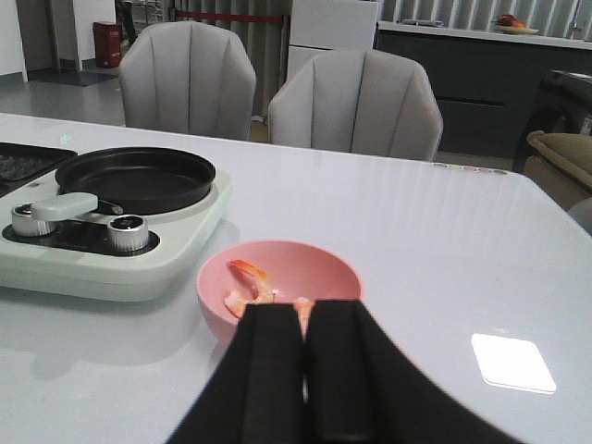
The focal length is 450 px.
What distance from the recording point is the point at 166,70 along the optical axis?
171.3 cm

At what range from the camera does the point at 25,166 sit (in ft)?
1.79

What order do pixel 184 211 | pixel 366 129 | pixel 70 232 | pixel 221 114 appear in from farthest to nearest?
pixel 221 114
pixel 366 129
pixel 184 211
pixel 70 232

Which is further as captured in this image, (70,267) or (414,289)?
(414,289)

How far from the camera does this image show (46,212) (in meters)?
0.35

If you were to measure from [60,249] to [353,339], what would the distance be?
34.9cm

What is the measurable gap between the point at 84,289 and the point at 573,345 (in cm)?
42.6

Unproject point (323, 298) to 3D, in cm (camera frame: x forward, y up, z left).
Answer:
(40.2, -7.7, -2.6)

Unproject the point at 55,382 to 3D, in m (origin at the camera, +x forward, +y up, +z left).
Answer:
(0.327, -0.122, 0.170)

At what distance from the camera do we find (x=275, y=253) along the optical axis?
414 mm

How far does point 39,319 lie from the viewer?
383 mm

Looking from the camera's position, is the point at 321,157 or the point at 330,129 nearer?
the point at 321,157

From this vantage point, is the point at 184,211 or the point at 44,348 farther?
the point at 184,211

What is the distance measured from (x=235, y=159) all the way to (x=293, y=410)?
748mm

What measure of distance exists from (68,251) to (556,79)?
2121 millimetres

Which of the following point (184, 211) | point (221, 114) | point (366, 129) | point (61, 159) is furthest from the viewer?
point (221, 114)

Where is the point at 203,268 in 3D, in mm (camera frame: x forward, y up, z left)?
(363, -46, 72)

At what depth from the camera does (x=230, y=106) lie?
172.4 cm

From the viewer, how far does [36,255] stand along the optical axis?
0.37 metres

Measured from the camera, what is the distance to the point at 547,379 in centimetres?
36.9

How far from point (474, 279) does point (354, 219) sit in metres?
0.18

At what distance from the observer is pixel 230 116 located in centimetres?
173.5

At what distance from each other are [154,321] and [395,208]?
0.39m
